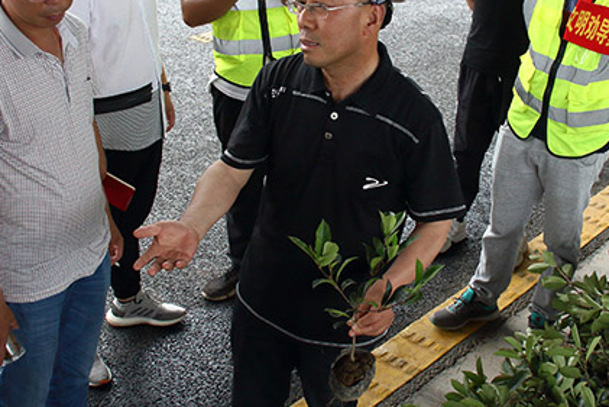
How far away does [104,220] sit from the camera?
2.79 m

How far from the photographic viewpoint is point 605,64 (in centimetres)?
320

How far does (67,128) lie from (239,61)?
1226 mm

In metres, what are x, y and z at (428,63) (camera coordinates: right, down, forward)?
(1.08, -1.22, 6.89)

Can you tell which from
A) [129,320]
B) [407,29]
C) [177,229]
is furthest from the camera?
[407,29]

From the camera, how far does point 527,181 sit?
11.5 ft

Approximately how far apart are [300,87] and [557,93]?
54.0 inches

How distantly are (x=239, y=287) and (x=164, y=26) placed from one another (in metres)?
5.25

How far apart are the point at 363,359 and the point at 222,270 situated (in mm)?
2058

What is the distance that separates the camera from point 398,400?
3397mm

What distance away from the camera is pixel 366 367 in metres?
2.25

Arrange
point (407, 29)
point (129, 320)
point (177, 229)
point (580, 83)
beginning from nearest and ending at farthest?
point (177, 229)
point (580, 83)
point (129, 320)
point (407, 29)

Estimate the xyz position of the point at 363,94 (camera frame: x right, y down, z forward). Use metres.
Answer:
(0.17, -0.32, 2.33)

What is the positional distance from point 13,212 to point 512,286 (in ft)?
8.51

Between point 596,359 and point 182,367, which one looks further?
point 182,367

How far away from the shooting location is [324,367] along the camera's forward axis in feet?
8.28

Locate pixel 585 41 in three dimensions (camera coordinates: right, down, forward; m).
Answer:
(1.14, -0.66, 3.18)

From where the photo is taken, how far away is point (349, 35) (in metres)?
2.27

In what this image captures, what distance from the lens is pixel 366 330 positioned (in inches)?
85.6

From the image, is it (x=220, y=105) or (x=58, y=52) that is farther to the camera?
(x=220, y=105)

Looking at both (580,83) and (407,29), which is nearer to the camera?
(580,83)

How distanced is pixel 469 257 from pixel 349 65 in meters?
2.36

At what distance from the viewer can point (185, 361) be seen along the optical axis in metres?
3.62
